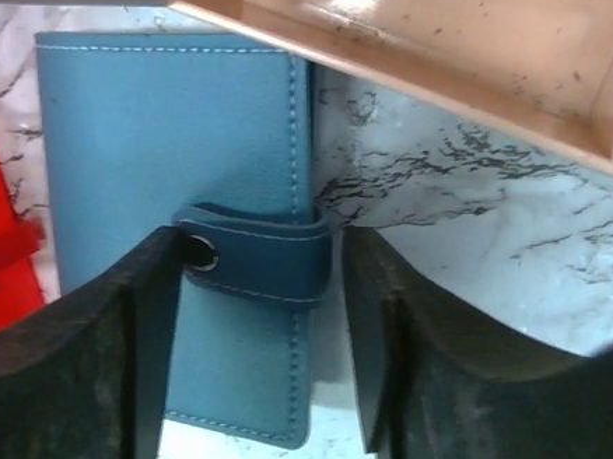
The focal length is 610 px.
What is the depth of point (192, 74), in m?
0.14
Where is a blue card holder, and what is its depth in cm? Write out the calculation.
Location: (175, 109)
Edges: (172, 35), (210, 429)
Apparent span = sqrt((210 - 172)^2 + (429 - 35)^2) = 396 px
Physical span: about 10.4 cm
Depth = focal length * physical span / apparent span = 610 * 10.4 / 396 = 16.0 cm
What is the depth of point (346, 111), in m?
0.15
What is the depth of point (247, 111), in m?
0.14
